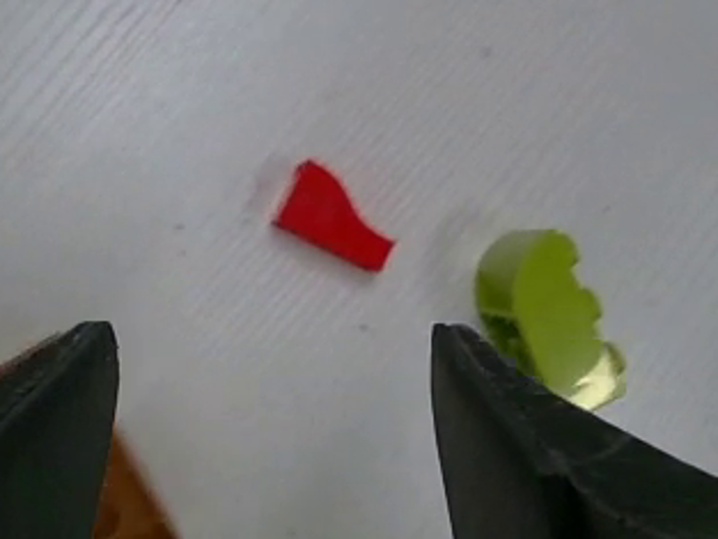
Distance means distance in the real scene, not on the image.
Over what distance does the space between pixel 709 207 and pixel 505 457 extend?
208 millimetres

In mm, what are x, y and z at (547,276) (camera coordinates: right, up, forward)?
(48, -2, 235)

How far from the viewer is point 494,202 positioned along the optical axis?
262 millimetres

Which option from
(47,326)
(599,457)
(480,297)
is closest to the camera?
(599,457)

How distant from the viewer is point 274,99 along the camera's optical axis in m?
0.25

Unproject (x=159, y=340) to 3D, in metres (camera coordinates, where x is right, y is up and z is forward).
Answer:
(-0.055, -0.019, 0.243)

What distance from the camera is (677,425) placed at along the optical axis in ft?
0.91

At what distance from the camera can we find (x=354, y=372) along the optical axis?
25.5 centimetres

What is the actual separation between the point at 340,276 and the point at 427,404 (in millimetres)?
45

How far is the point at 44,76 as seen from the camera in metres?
0.23

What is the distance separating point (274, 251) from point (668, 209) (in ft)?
0.39

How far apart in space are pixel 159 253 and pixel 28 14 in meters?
0.07

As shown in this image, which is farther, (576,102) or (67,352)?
(576,102)

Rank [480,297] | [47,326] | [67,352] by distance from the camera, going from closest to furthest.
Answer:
1. [67,352]
2. [47,326]
3. [480,297]

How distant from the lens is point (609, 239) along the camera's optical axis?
270mm

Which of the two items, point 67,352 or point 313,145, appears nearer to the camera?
point 67,352

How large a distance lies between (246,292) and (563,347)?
8.6 cm

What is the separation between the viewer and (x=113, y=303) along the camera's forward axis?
0.789 feet

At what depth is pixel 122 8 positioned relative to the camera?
9.39 inches

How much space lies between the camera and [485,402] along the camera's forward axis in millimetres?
106

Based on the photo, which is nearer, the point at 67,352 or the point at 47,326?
the point at 67,352

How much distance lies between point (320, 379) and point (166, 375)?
43 mm

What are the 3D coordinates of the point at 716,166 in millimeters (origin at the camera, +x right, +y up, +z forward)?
(108, 31, 277)
